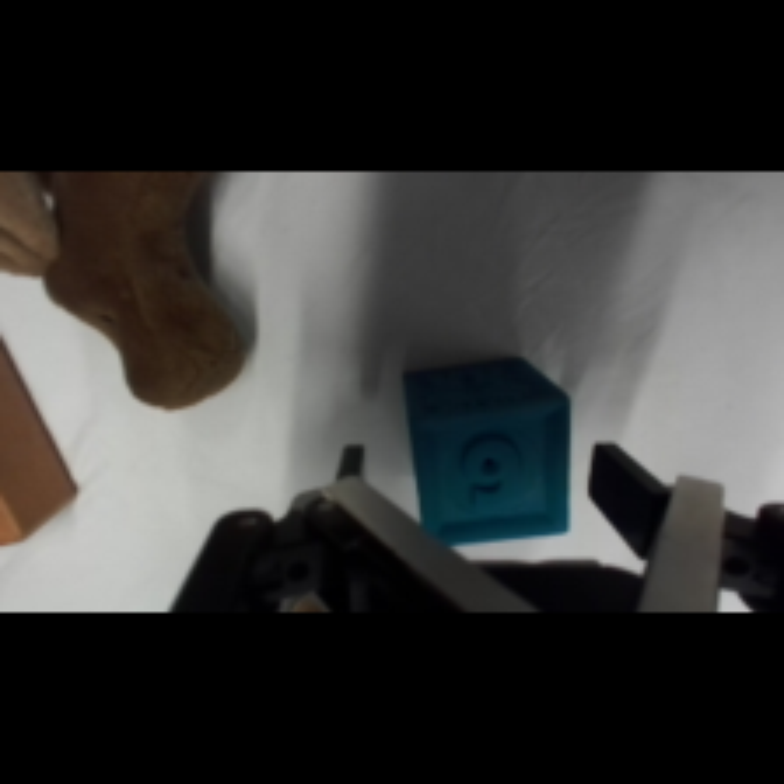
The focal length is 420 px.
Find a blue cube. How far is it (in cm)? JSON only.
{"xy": [491, 442], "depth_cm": 15.1}
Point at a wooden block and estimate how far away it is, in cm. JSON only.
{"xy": [36, 484], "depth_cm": 19.0}
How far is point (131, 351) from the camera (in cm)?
13.9
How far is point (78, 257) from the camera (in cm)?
13.0
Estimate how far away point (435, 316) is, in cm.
18.6
